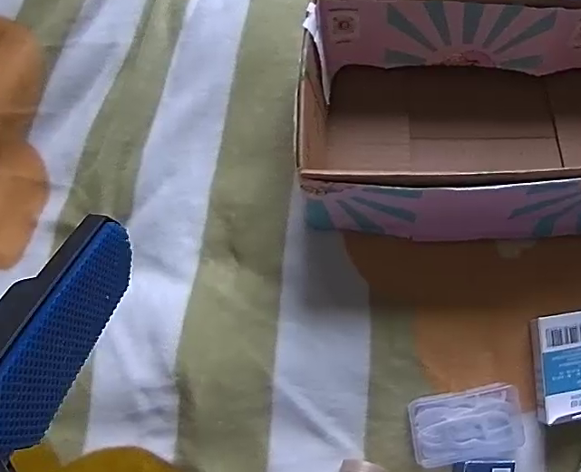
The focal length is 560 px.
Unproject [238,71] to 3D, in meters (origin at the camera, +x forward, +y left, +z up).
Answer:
(0.412, 0.040, 0.123)

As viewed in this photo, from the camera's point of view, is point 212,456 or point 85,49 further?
point 85,49

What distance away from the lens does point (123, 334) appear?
1.141 feet

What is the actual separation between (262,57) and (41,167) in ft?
0.63

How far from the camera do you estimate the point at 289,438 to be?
1.075 ft

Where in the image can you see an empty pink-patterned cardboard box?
(503, 180)

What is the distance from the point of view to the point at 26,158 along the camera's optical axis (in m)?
0.40

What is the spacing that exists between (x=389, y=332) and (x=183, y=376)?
0.13m

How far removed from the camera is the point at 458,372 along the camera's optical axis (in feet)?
1.08

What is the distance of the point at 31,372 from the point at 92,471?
10.84 inches

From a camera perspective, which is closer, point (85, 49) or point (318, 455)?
point (318, 455)

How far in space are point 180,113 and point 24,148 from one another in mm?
133

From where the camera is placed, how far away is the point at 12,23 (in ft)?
1.44

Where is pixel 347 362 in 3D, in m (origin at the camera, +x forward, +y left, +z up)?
(0.341, -0.033, -0.079)

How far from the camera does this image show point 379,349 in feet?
1.12

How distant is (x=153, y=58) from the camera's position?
16.61 inches

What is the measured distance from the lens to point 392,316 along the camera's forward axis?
1.146 feet
